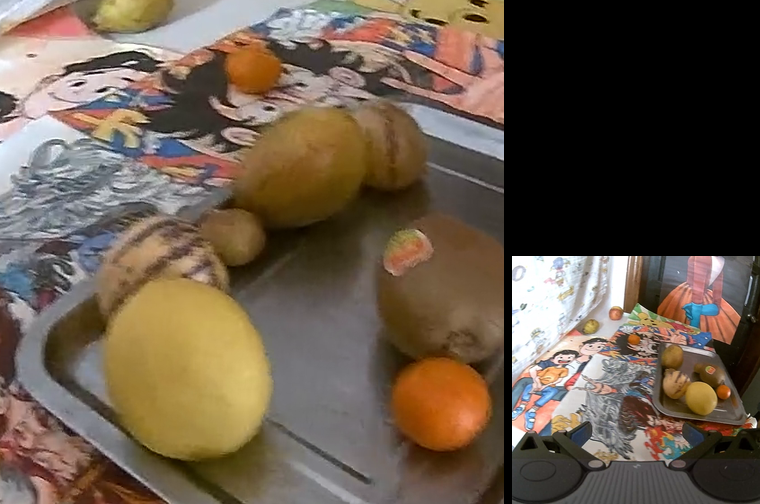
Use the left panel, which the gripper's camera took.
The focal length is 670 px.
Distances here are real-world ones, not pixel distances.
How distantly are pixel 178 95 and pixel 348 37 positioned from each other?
0.157 metres

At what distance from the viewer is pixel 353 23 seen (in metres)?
0.532

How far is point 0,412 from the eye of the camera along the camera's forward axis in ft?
0.821

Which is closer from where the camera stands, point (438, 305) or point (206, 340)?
point (206, 340)

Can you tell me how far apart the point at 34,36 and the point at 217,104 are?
20.7 centimetres

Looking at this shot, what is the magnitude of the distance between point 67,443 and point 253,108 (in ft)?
0.879

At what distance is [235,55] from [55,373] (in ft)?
0.892

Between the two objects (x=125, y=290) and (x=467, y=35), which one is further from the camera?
(x=467, y=35)

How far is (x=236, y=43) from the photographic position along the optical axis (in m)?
0.529

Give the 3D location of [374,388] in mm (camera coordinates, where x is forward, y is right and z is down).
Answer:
(251, 47, 52)

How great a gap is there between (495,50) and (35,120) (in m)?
0.330

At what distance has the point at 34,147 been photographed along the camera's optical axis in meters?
0.399

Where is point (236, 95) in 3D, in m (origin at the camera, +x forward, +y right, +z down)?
(0.455, -0.011, -0.108)

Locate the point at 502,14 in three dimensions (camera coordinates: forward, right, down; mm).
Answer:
(590, 235, -239)

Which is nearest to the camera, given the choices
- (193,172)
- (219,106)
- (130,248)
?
(130,248)

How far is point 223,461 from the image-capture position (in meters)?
0.227

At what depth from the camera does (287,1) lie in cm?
62.1

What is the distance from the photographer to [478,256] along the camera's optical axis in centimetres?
23.7

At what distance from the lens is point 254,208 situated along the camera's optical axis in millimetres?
315

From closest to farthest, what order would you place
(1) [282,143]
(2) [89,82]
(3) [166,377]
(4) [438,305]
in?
(3) [166,377]
(4) [438,305]
(1) [282,143]
(2) [89,82]

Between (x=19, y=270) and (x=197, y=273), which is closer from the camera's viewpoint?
(x=197, y=273)

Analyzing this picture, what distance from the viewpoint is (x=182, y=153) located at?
0.394 meters

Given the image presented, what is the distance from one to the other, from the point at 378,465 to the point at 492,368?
0.224ft
